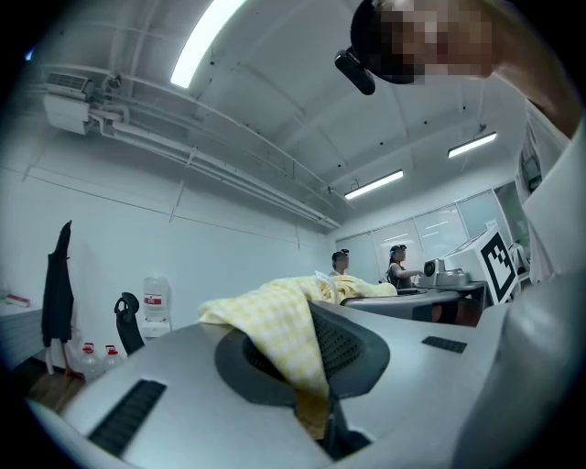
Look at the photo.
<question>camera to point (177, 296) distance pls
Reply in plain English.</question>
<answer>Somewhere near 1.22 meters.</answer>
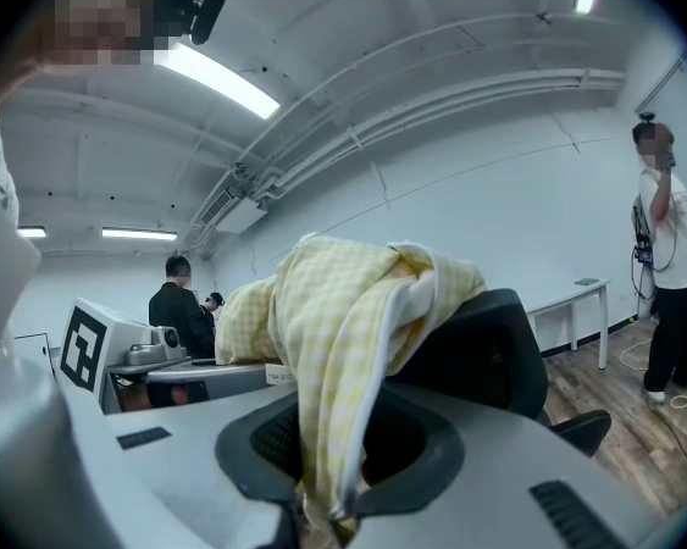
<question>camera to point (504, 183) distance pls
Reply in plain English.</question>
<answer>Somewhere near 1.36 meters.</answer>
